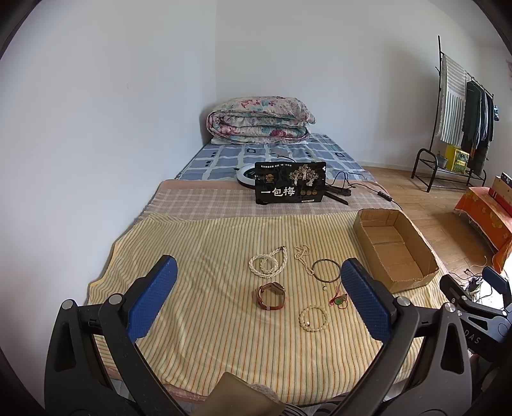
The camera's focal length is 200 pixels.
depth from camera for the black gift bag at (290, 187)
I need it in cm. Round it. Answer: 64 centimetres.
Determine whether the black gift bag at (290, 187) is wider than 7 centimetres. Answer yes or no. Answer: Yes.
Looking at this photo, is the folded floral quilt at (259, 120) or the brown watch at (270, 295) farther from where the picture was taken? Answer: The folded floral quilt.
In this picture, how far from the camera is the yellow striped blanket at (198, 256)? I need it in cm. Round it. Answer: 46 centimetres.
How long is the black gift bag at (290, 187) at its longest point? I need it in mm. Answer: 237 millimetres.
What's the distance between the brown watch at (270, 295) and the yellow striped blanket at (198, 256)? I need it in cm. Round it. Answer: 20 centimetres.
